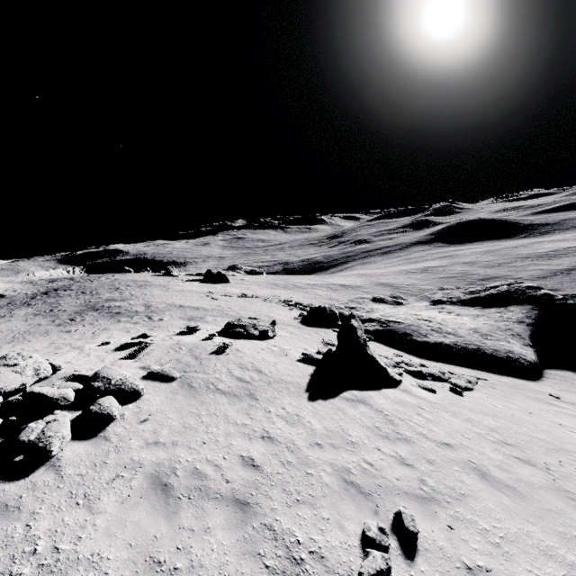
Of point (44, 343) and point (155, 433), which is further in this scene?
point (44, 343)

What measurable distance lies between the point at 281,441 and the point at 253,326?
986 cm

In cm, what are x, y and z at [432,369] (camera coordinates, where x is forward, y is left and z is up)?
(1677, -841, -474)

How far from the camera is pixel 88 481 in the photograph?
5.95m

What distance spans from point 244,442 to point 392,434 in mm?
4773

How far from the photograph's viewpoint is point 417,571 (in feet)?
17.3

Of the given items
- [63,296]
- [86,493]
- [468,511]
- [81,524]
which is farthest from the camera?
[63,296]

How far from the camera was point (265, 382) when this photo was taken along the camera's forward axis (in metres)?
11.2

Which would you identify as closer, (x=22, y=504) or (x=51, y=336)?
(x=22, y=504)

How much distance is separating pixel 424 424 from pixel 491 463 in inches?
81.2

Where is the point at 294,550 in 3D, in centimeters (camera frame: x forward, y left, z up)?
(529, -12, -482)

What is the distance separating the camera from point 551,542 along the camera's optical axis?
6.25 meters

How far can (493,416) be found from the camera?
39.5 feet

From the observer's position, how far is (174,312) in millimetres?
26797

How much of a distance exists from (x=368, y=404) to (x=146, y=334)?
10.9 meters

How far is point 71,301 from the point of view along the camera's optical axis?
36.5 meters

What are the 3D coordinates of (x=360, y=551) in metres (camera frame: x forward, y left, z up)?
(5.48, -1.38, -5.01)

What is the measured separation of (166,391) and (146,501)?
4.11 metres

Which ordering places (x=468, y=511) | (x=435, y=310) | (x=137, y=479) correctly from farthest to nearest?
(x=435, y=310), (x=468, y=511), (x=137, y=479)

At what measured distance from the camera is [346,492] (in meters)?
6.76

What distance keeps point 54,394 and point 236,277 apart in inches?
2555

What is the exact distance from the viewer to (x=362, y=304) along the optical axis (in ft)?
129

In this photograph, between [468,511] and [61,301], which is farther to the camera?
[61,301]
